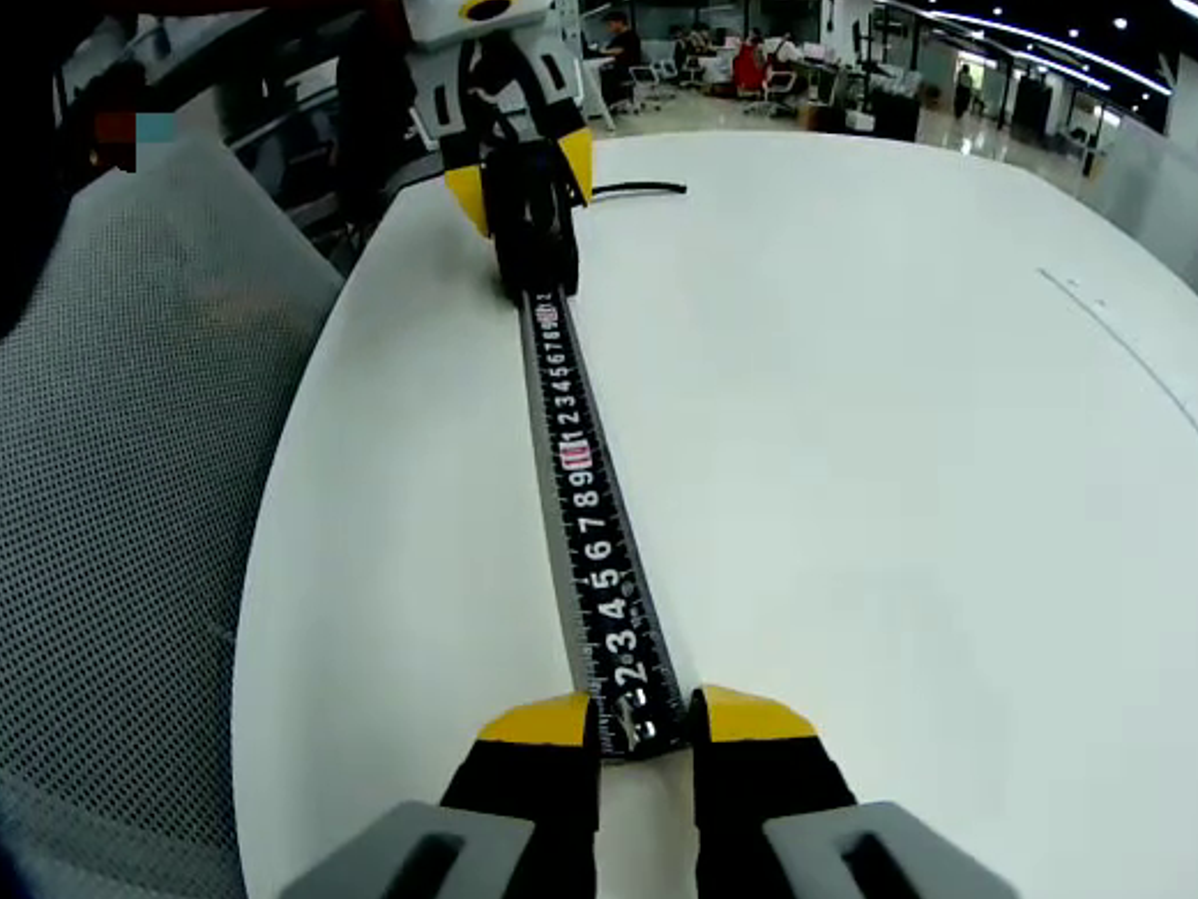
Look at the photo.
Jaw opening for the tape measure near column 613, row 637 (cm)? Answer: 2.6 centimeters
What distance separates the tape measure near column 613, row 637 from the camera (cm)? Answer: 12.6 centimeters
